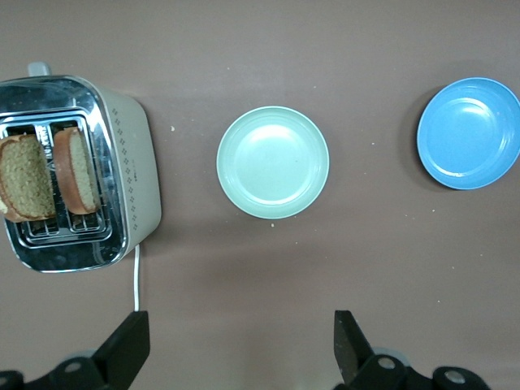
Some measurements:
what in-plane offset gets the end effector aligned with the slice at pixel 26,186 in the wrist cam view
(in m) Use a full sentence.

To line the gripper up with the slice at pixel 26,186, it should move 0.277 m to the left and 0.058 m up.

Is the toaster at pixel 44,103 still farther away than 0.09 m along the line the tool tip is pointing? Yes or no?

Yes

Is the toaster at pixel 44,103 on the gripper's right or left side? Use a full sentence.

In this image, the toaster at pixel 44,103 sits on the gripper's left.

The toaster at pixel 44,103 relative to the end effector axis, up/down, as seen from the wrist camera in m? Use a full sentence.

From the hand camera's perspective, the toaster at pixel 44,103 is offset from the gripper centerline by 0.157 m up.

